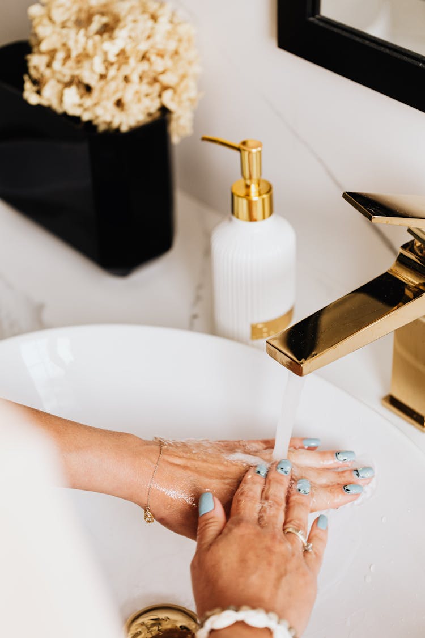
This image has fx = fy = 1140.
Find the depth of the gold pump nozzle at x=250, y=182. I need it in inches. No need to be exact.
35 inches
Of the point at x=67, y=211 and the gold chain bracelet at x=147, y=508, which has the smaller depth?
the gold chain bracelet at x=147, y=508
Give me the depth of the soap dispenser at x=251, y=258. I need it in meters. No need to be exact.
0.90 meters
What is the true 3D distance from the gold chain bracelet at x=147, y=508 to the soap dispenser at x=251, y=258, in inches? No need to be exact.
8 inches
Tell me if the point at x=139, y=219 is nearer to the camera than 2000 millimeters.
yep
